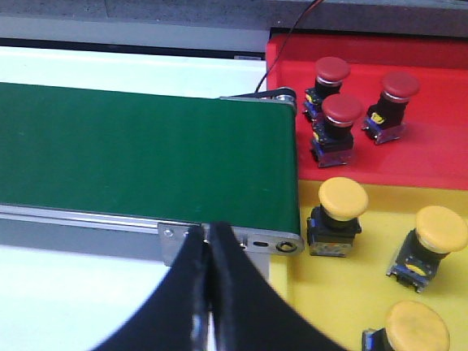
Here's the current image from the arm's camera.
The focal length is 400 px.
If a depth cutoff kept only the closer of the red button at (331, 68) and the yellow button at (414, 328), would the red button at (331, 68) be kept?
no
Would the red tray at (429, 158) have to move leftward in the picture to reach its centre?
yes
